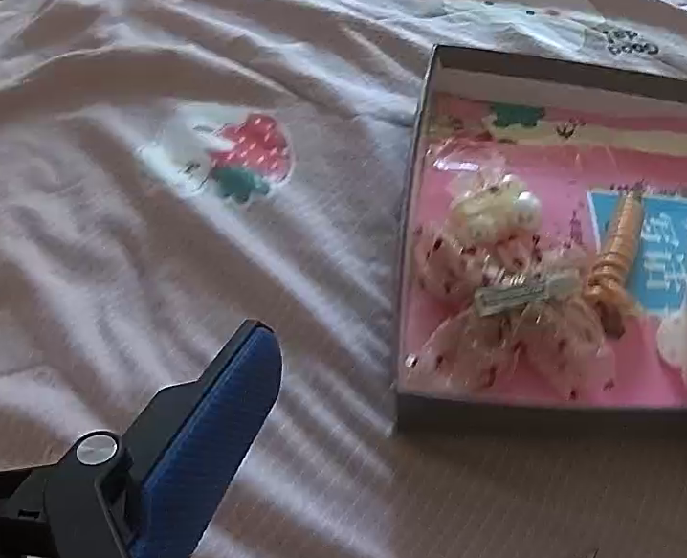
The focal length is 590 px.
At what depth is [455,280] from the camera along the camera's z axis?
24.9cm

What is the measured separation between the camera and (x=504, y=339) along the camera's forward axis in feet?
0.76

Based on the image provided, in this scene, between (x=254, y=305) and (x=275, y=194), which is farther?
(x=275, y=194)

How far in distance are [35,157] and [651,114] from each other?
0.39m

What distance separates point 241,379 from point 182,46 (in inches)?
12.64

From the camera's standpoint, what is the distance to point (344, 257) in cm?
27.8

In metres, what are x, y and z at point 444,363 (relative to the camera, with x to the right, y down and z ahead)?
(0.039, 0.034, 0.233)

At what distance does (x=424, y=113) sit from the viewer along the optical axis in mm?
298

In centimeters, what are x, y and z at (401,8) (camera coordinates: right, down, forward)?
(3.8, -20.5, 41.5)

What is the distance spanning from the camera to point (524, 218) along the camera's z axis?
0.866 ft

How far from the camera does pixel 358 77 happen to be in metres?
0.36

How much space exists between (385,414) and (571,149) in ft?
0.65

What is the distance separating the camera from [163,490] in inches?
3.07

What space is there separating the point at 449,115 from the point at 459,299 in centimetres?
14.4

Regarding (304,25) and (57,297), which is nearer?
(57,297)

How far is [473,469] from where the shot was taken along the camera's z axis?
0.718 ft

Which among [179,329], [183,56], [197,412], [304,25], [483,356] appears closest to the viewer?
[197,412]

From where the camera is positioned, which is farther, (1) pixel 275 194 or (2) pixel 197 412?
(1) pixel 275 194

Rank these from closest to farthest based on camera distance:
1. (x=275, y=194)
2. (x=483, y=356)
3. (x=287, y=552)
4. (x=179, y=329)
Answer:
(x=287, y=552) → (x=483, y=356) → (x=179, y=329) → (x=275, y=194)

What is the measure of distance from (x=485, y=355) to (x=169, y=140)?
211 mm

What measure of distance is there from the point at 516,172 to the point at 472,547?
0.666ft

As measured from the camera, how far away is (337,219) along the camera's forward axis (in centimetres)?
29.1

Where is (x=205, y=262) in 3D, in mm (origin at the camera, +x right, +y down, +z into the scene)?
(-66, -6, 276)
